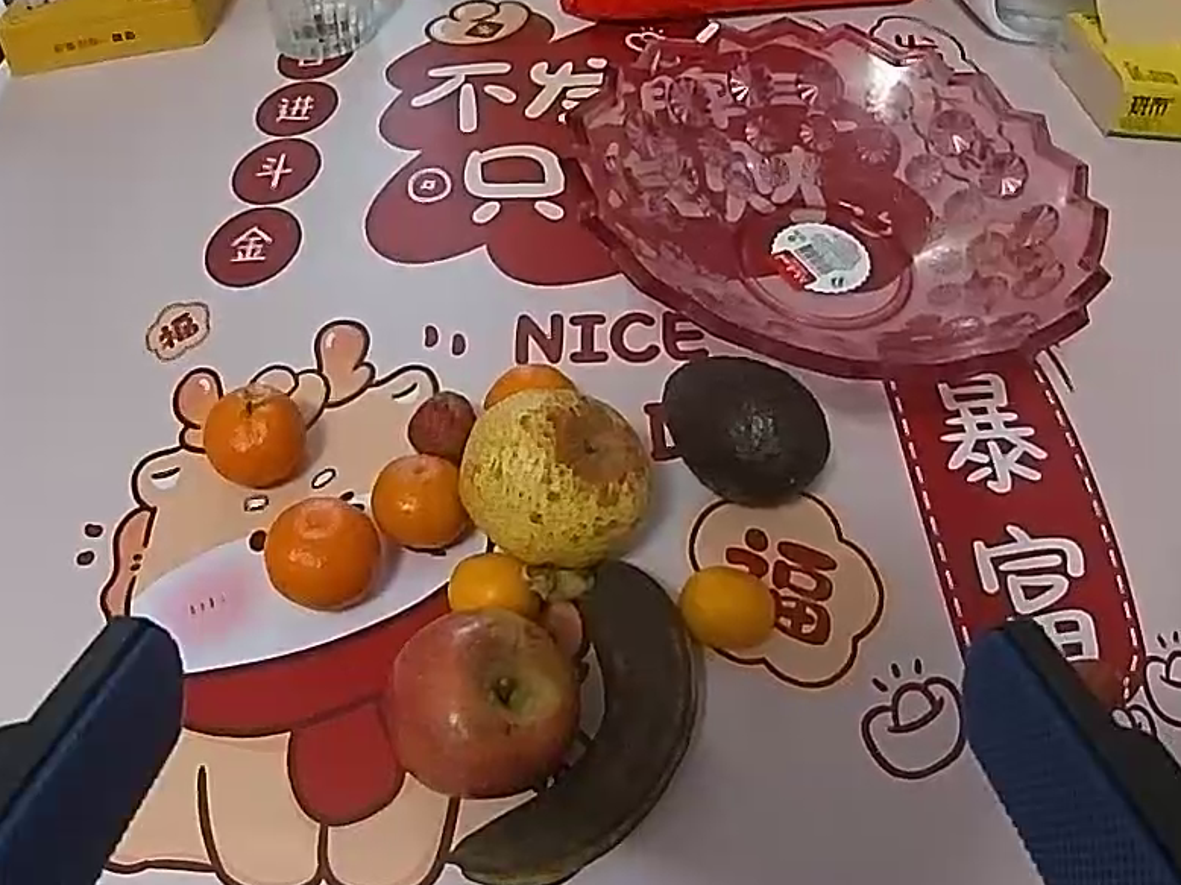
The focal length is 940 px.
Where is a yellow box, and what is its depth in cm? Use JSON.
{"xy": [141, 2], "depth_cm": 62.2}
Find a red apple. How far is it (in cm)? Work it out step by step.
Location: (478, 708)
Edges: (384, 703), (579, 703)
Span in pixels = 579 − 384 = 195 px
Actual span ≈ 6.4 cm
Distance = focal length × actual span ÷ span in pixels = 940 × 6.4 ÷ 195 = 30.9 cm
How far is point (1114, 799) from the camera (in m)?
0.071
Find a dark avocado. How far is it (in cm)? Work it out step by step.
Location: (749, 425)
Edges: (685, 366), (805, 486)
Span in pixels = √((805 − 685)² + (486 − 366)²) = 170 px
Actual span ≈ 7.1 cm
Distance = focal length × actual span ÷ span in pixels = 940 × 7.1 ÷ 170 = 39.3 cm
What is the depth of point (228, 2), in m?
0.696
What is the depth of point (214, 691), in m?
0.336
